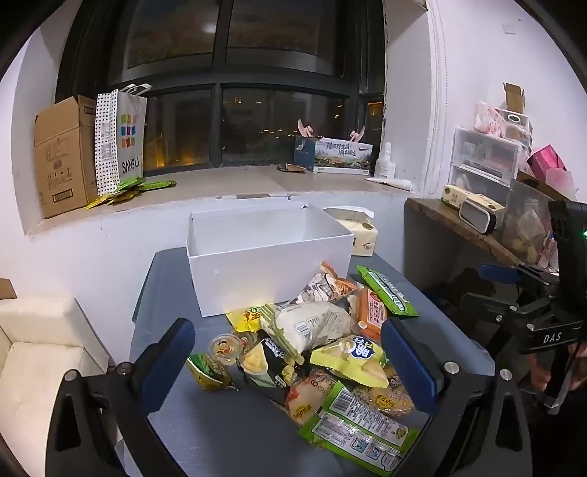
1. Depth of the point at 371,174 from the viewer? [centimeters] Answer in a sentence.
The point at 371,174 lies at roughly 101.4 cm from the camera.
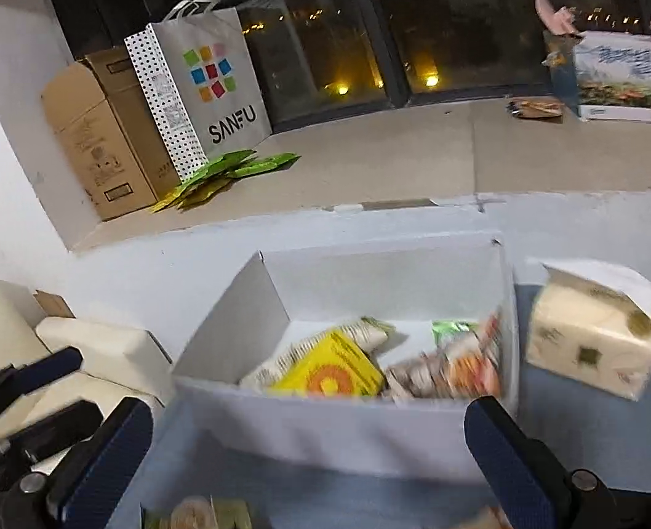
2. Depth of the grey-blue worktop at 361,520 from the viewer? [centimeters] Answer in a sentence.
The grey-blue worktop at 361,520 lies at roughly 26.7 cm from the camera.
